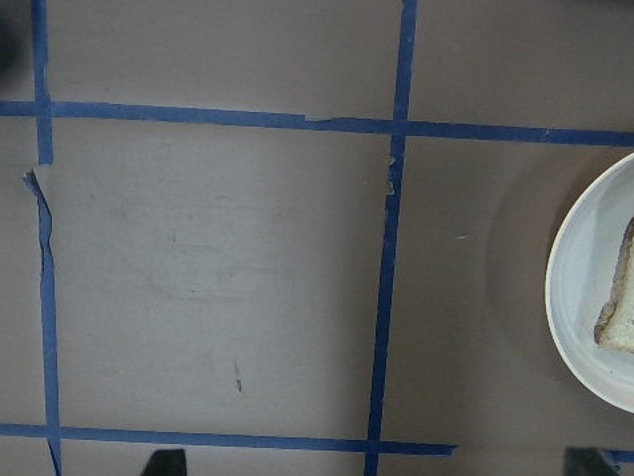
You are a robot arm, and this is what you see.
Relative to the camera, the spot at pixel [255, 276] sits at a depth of 43.9 cm.
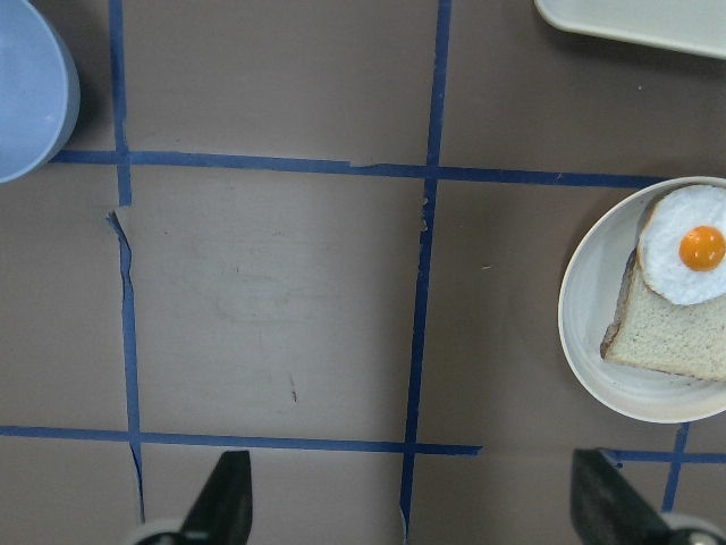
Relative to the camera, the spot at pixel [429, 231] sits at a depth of 42.2 cm.
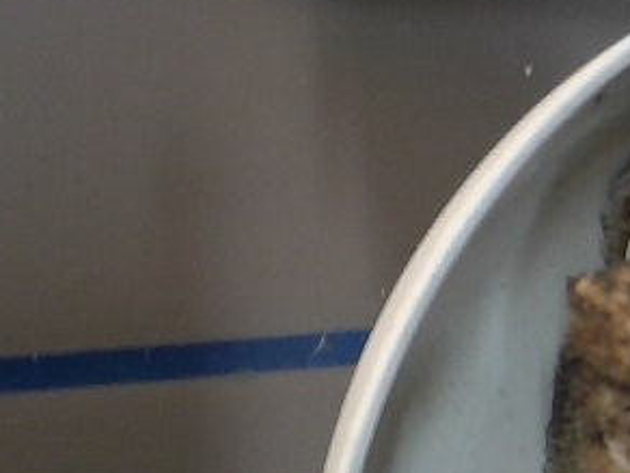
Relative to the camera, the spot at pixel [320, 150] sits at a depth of 25.5 cm.
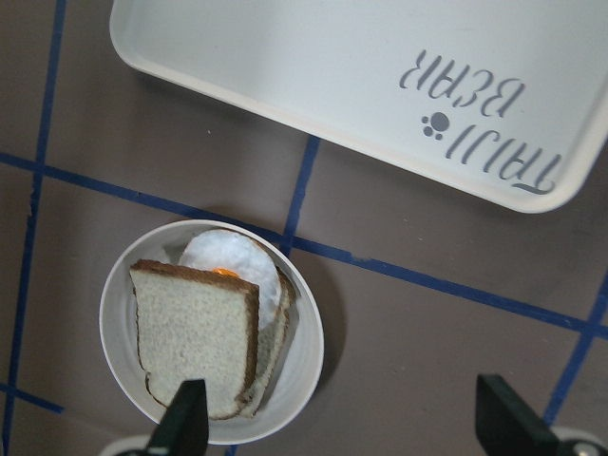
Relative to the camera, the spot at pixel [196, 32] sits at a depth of 35.3 cm.
